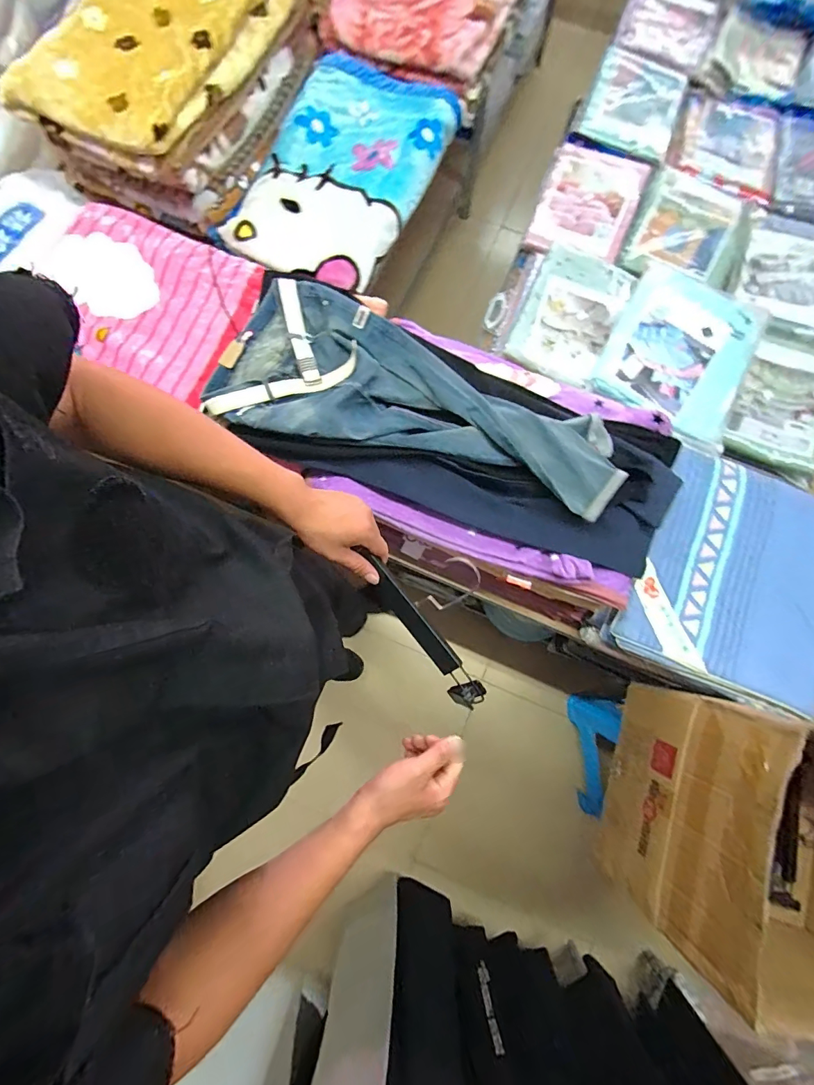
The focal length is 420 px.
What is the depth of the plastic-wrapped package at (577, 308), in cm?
104.6
